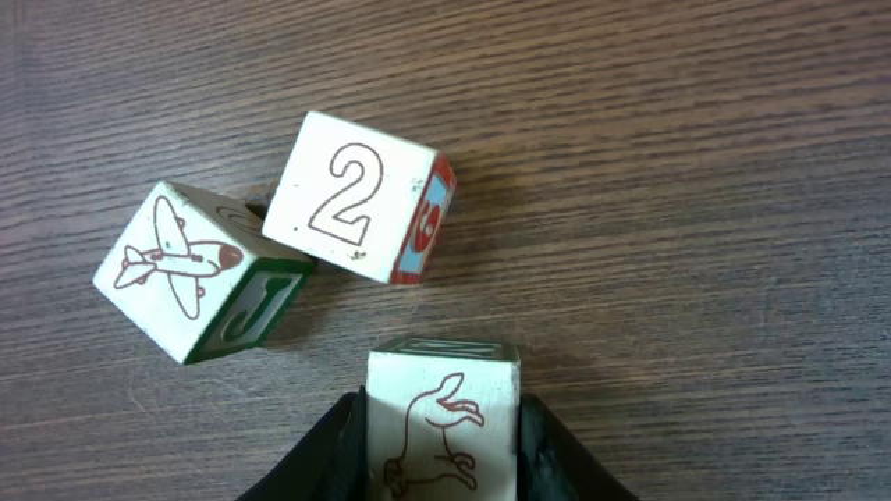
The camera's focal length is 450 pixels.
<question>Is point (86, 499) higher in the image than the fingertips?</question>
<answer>No.</answer>
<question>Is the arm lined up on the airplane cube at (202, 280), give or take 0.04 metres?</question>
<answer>No.</answer>
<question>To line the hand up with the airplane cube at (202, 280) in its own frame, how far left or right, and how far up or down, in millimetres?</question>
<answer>The gripper should go 51 millimetres left and 25 millimetres up.</answer>
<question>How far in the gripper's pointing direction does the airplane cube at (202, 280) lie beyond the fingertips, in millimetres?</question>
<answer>12 millimetres in the pointing direction.</answer>
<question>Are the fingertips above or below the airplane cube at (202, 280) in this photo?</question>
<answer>In the photo, the fingertips are below the airplane cube at (202, 280).</answer>
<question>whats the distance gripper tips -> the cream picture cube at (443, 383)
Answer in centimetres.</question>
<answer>1.3 centimetres away.</answer>
